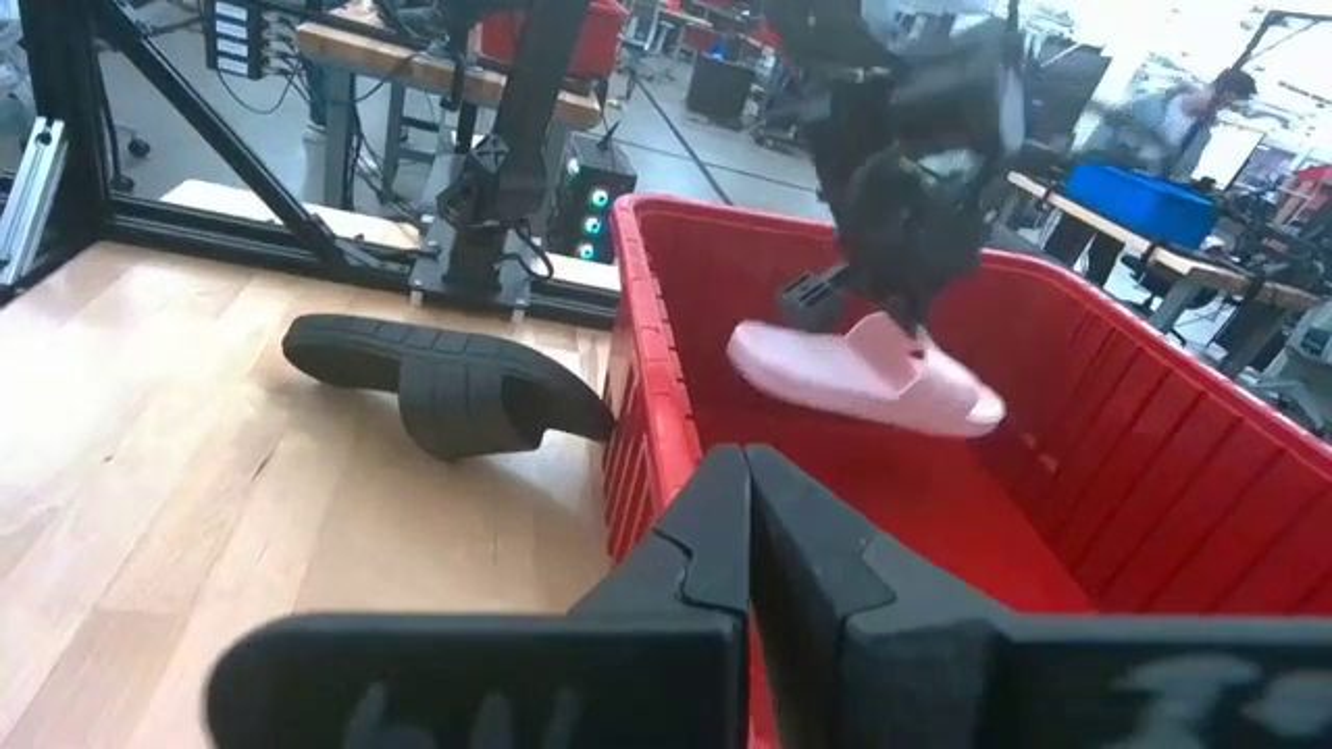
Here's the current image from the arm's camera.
Jaw opening for the black slide at (488,394)?
around 9.3 cm

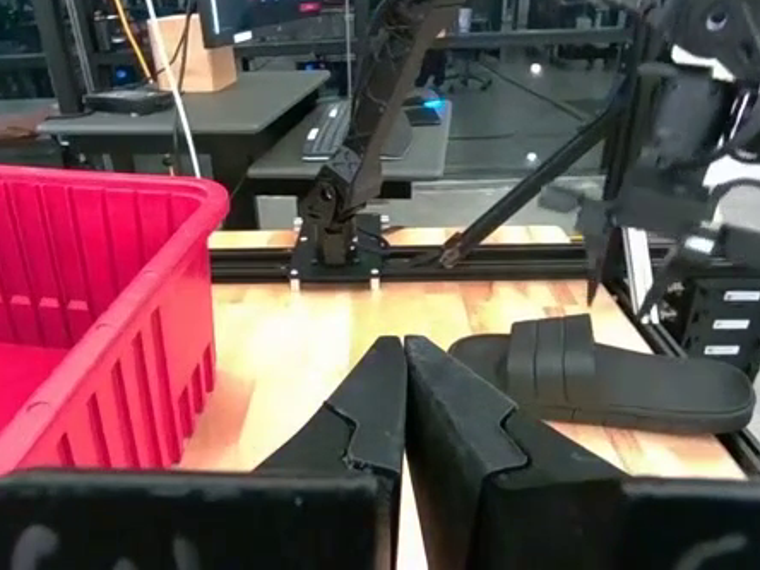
Jaw opening for the strap at (550,350)?
around 7.3 cm

